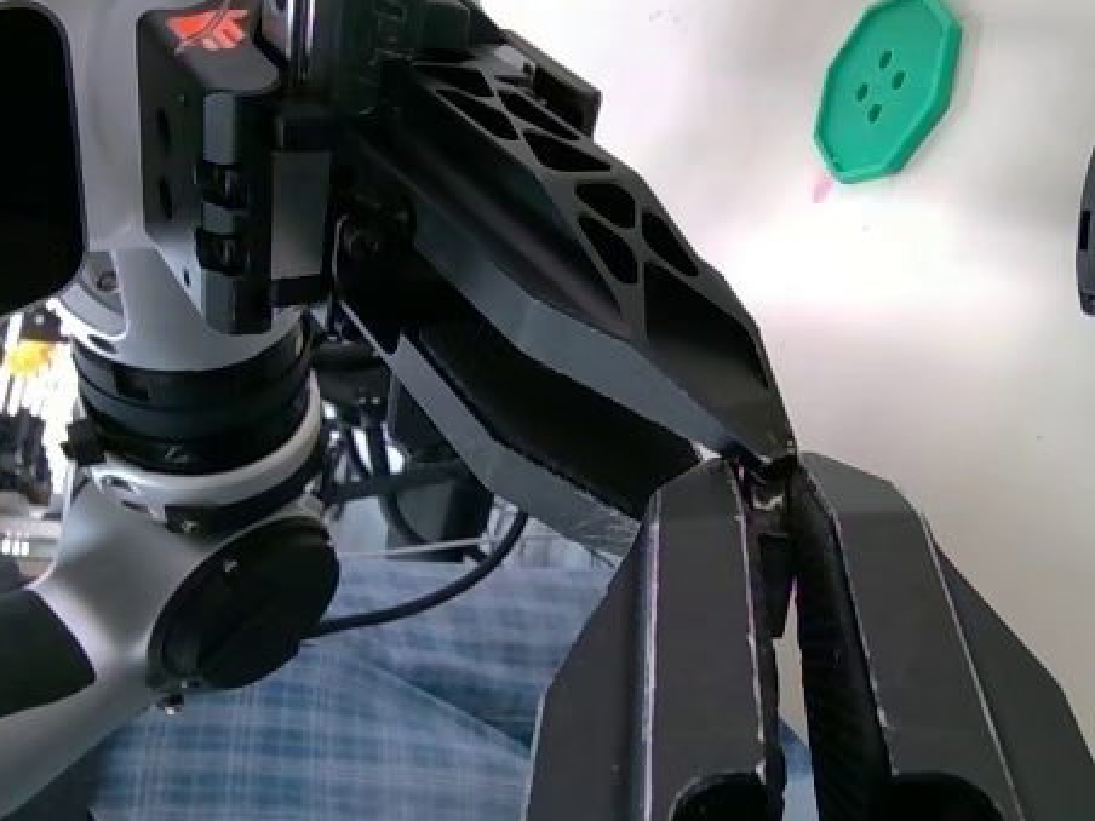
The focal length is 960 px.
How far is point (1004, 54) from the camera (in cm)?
21.0
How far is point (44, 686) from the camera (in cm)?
26.6
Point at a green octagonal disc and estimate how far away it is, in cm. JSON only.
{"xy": [885, 81], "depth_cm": 23.4}
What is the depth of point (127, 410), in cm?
23.3
